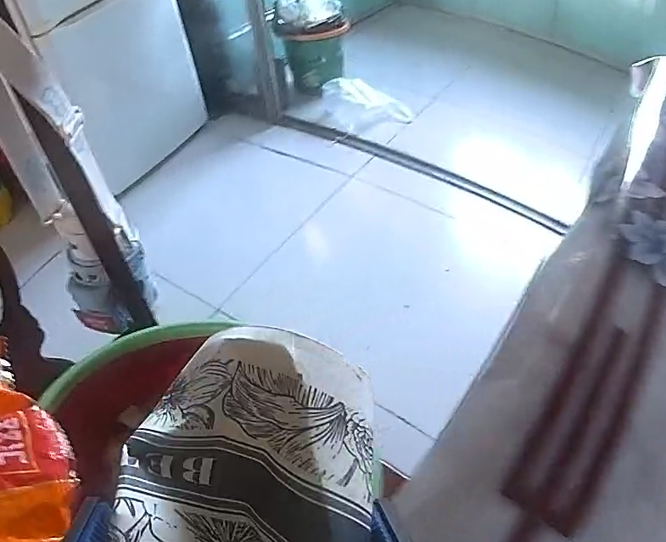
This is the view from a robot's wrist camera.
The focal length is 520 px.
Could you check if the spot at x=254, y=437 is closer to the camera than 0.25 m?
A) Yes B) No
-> A
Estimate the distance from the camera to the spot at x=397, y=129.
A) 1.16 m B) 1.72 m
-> B
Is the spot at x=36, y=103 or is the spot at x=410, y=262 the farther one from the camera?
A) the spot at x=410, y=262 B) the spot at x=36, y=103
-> A
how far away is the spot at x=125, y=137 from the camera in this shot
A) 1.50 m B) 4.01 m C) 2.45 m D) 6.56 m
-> A
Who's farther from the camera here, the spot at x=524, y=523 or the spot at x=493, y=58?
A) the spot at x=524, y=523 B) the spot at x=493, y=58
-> B
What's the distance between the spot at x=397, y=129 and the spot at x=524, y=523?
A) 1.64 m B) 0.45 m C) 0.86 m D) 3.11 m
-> A
